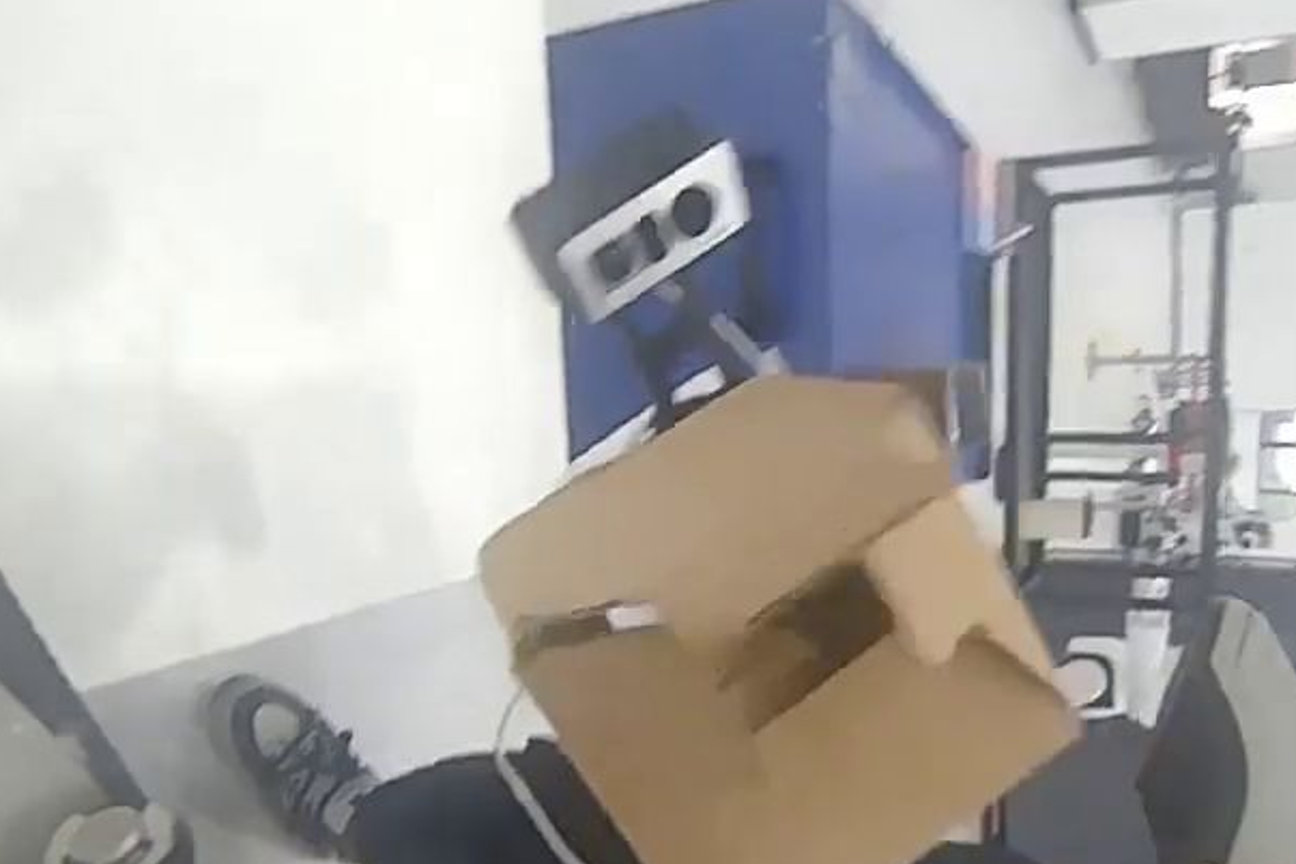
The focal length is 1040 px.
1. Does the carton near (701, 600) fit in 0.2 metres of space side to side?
yes
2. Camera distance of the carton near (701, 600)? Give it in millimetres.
161 millimetres
